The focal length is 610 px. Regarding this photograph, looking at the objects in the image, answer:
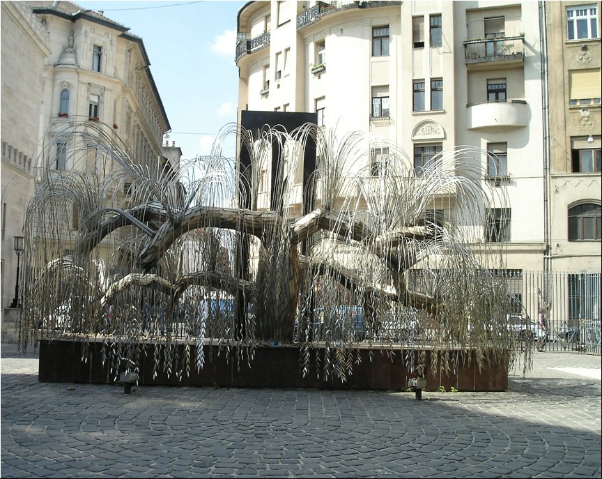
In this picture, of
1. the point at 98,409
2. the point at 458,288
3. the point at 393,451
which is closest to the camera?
the point at 393,451

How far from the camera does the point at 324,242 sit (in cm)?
1072

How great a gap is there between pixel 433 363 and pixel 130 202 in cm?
609

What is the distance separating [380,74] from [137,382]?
25091mm

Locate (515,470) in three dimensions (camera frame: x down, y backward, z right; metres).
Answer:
(2.20, -5.84, 2.05)

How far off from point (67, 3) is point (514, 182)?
33.1 meters

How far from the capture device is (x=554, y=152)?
2908 centimetres

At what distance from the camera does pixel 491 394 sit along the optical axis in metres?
10.3

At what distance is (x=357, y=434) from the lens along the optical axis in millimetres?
7238

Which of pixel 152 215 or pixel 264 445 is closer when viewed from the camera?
pixel 264 445

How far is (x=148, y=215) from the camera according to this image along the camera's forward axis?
440 inches

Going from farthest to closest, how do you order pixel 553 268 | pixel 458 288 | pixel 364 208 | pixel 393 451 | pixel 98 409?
pixel 553 268, pixel 364 208, pixel 458 288, pixel 98 409, pixel 393 451

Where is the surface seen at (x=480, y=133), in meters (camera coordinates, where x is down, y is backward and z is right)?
(-5.24, -30.23, 8.88)

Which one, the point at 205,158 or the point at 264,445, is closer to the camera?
the point at 264,445

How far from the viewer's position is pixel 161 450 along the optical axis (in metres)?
6.32

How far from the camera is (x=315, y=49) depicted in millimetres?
34250

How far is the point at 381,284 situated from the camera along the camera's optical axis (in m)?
10.0

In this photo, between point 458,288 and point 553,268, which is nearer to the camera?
point 458,288

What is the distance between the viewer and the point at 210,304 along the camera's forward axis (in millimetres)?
10312

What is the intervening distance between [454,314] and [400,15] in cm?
2497

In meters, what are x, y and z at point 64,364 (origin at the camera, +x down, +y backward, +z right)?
(2.18, -10.66, -4.13)

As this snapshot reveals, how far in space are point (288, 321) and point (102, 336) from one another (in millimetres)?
3413

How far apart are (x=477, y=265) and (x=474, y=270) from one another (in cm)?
19
